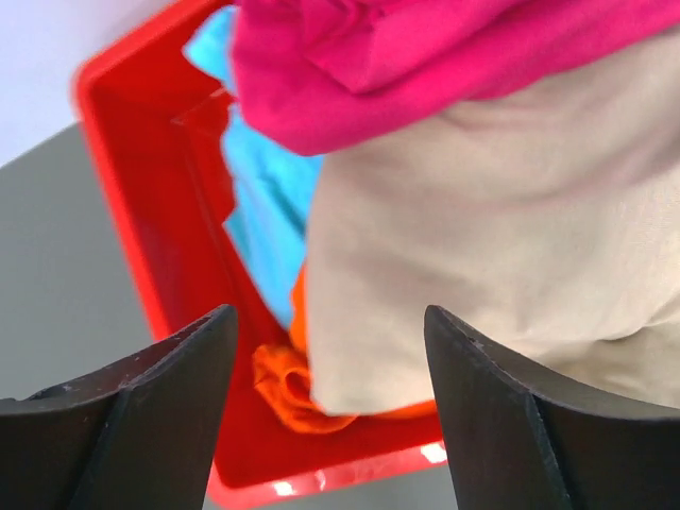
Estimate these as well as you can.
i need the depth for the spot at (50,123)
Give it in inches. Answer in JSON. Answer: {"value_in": 14.0}
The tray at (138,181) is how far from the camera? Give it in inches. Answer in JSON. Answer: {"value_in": 10.7}
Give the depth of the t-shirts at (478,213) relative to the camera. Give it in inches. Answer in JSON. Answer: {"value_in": 7.9}
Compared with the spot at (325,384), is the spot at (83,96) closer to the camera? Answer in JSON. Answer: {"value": false}
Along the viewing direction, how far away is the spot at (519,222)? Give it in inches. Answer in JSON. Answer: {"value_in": 7.7}
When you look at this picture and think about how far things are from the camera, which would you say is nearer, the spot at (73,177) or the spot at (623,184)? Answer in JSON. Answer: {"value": "spot at (623,184)"}
